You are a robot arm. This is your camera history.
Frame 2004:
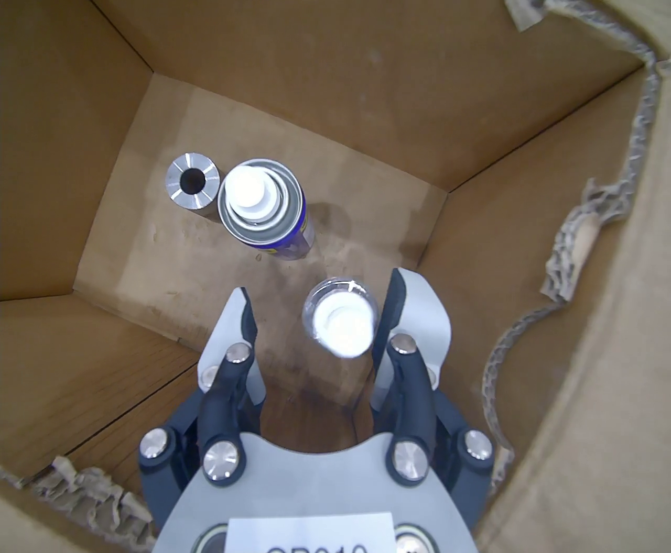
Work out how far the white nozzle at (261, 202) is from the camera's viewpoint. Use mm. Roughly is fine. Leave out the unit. 111
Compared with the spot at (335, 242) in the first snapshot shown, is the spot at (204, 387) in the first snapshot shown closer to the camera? yes
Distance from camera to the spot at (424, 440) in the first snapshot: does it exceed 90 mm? no
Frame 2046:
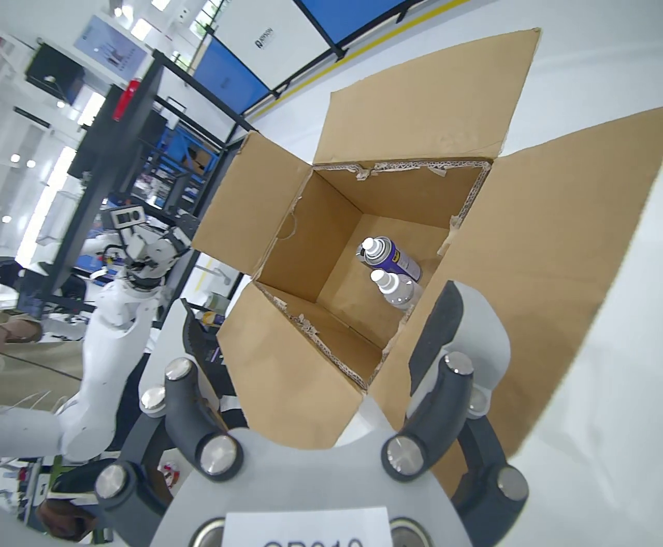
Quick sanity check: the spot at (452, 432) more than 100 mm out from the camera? no
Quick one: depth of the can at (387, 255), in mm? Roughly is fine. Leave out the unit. 333
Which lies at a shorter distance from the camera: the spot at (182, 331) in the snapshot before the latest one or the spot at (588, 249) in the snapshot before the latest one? spot at (588, 249) in the snapshot before the latest one
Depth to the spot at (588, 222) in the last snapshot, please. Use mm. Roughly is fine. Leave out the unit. 138
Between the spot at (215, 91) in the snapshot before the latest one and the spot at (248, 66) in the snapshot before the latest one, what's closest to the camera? spot at (248, 66) in the snapshot before the latest one
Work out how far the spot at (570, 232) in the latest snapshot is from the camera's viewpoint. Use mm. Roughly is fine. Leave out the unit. 144
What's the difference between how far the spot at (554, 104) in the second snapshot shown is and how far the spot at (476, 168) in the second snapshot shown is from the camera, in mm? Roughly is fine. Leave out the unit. 683
